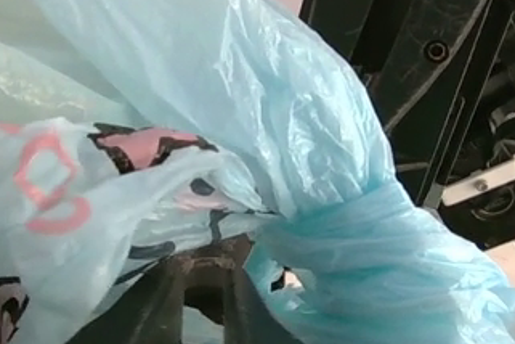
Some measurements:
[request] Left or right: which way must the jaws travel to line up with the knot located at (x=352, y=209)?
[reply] right
